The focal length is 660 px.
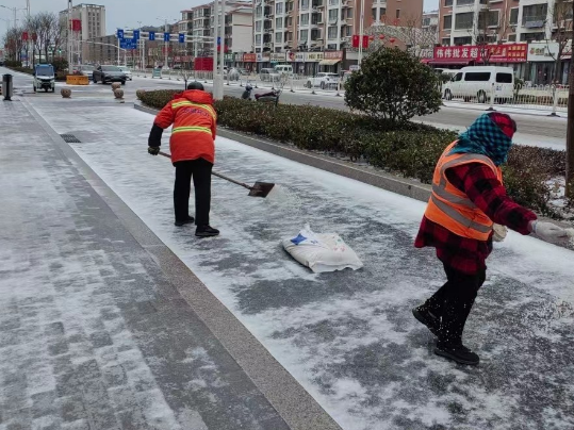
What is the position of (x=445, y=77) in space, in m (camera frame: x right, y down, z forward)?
(9.04, -7.86, 37.31)

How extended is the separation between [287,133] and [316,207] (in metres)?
4.44

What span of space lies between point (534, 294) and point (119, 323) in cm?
295

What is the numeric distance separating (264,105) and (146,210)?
8.08 m

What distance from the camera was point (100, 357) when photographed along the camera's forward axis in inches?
145

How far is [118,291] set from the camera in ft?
15.6

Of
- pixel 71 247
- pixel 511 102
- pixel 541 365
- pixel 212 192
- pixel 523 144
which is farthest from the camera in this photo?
pixel 511 102

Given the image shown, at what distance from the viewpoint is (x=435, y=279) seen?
16.9 ft

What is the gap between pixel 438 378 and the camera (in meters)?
3.52

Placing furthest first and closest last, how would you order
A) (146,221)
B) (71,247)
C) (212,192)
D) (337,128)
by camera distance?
1. (337,128)
2. (212,192)
3. (146,221)
4. (71,247)

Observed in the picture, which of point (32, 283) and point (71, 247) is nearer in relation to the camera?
point (32, 283)

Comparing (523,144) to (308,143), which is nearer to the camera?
(308,143)

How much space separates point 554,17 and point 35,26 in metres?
55.0

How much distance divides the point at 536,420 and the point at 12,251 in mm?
4439

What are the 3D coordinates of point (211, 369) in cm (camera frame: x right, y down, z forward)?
(-41, 83, 355)

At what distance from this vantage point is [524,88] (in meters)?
33.2

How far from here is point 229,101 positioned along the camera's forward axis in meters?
16.7

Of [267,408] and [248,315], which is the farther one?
[248,315]

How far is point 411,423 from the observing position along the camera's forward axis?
3.06 metres

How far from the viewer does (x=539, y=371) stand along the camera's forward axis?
11.8 feet

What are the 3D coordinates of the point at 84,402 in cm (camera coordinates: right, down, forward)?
(-97, 90, 318)

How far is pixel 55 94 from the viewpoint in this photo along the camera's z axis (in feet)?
102

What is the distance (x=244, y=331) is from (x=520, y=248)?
3.11 m
